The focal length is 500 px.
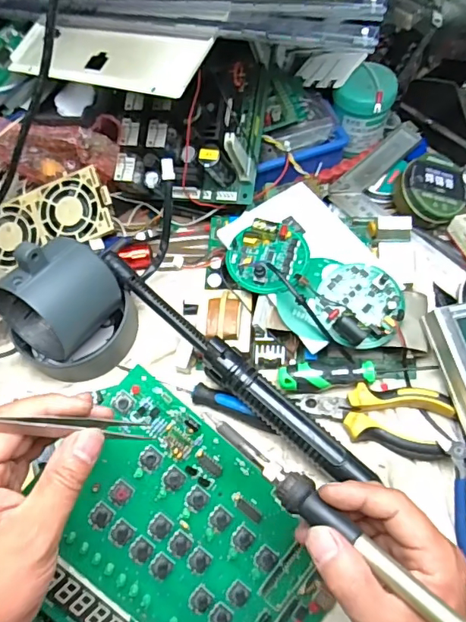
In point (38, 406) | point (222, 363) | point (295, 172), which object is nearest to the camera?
point (38, 406)

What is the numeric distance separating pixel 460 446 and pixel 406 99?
1.268ft

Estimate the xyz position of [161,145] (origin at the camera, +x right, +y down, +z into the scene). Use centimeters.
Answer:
(-6.5, -15.0, 46.1)

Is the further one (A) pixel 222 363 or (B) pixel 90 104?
(B) pixel 90 104

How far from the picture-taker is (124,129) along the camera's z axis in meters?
0.464

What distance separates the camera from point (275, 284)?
1.399 ft

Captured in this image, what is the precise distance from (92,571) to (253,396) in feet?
0.541

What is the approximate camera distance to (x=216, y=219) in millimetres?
507

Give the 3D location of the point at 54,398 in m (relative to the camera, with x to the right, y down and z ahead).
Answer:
(-0.099, 0.049, 0.277)

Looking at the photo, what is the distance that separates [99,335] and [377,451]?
256mm

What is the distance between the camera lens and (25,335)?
43.9 centimetres

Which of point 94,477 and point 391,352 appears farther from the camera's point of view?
point 391,352

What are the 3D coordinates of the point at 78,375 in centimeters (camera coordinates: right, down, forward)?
(-13.7, 5.7, 44.4)

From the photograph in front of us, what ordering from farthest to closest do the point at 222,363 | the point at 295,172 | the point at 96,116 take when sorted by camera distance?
the point at 295,172
the point at 96,116
the point at 222,363

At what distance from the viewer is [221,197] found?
487 millimetres

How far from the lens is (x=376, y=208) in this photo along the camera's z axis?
499 millimetres

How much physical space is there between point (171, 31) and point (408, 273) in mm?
275

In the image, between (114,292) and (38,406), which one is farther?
(114,292)

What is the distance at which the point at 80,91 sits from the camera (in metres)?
0.457

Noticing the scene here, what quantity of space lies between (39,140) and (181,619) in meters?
0.415

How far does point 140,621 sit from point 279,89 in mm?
469

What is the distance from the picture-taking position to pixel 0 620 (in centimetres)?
23.3

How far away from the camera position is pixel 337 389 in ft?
1.373
